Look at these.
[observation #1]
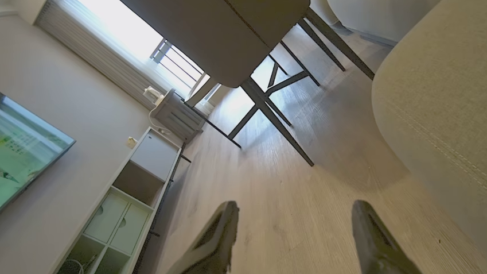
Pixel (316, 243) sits 0.80 m from the camera.
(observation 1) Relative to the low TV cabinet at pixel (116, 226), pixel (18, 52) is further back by 1.42 m.
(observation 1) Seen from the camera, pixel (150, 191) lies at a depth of 2.54 m.
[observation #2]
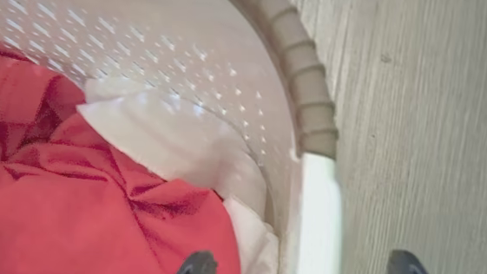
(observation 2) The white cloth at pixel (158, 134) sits 0.20 m from the camera.
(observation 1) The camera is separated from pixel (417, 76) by 0.33 m.
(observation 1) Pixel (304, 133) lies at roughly 1.34 m from the camera.
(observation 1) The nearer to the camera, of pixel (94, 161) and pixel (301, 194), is pixel (301, 194).
